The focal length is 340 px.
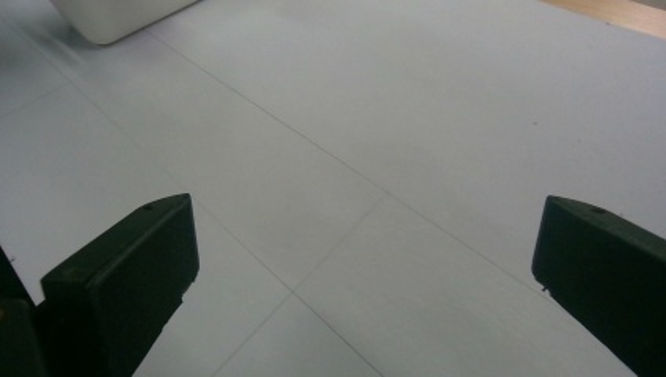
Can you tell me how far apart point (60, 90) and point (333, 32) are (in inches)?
10.55

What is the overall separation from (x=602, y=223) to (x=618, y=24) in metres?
0.415

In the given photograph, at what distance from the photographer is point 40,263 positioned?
0.223 m

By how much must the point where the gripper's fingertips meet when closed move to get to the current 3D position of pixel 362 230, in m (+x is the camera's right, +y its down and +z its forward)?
(0.011, 0.021, 0.113)

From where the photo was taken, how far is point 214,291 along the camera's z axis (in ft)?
0.682

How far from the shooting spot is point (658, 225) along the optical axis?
21.6 centimetres

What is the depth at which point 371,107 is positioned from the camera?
0.940 ft

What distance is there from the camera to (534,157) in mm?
250

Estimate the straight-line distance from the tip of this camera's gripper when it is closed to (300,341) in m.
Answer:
0.114

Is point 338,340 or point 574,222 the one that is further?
point 338,340

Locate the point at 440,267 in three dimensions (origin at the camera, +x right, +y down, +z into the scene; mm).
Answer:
(66, 49, 209)

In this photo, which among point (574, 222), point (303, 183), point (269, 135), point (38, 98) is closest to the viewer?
point (574, 222)

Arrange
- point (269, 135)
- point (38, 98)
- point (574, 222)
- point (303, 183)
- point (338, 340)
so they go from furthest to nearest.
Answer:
1. point (38, 98)
2. point (269, 135)
3. point (303, 183)
4. point (338, 340)
5. point (574, 222)

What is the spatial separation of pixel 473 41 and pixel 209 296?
0.321 meters

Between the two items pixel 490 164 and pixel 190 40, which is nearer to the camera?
pixel 490 164

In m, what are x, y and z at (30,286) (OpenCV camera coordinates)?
(-0.191, 0.062, 0.214)

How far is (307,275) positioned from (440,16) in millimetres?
304

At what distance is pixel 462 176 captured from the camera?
0.244 m

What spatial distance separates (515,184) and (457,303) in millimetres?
98

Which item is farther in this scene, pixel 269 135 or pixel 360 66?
pixel 360 66

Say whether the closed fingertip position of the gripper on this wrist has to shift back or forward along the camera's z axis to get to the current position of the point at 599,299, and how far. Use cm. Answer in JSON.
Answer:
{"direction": "back", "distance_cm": 3.9}

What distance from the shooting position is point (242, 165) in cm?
25.9

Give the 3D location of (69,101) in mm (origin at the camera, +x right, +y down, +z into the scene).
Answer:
(-241, -80, 310)

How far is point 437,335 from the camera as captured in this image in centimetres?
18.8

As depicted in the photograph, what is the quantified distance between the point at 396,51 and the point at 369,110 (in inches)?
3.35

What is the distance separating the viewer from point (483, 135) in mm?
263

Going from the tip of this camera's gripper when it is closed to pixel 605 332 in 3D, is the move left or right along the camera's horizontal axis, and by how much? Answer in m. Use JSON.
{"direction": "right", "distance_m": 0.049}
